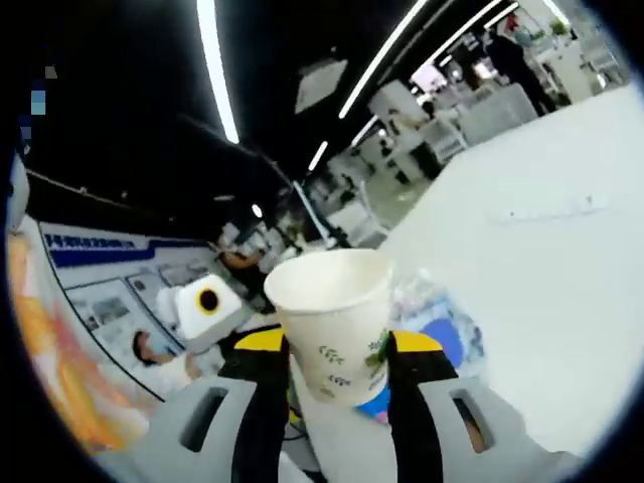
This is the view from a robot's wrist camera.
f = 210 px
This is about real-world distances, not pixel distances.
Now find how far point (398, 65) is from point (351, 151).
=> I'd say 2299 millimetres.
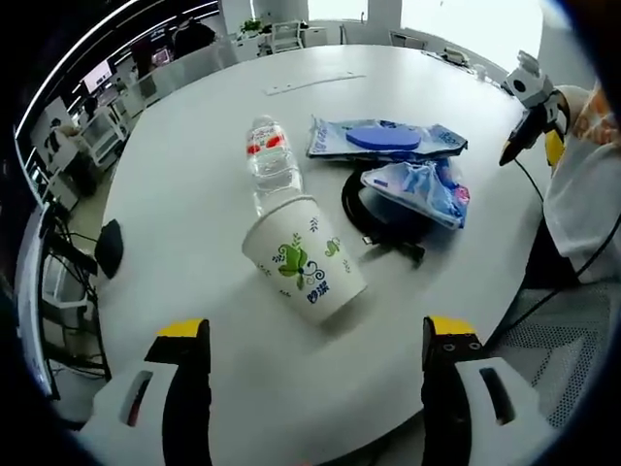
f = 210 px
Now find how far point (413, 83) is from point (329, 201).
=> I'd say 536 millimetres.
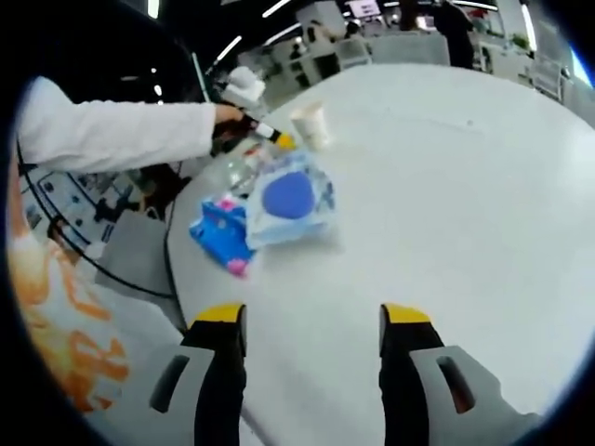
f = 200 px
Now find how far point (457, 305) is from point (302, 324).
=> I'd say 157 millimetres.
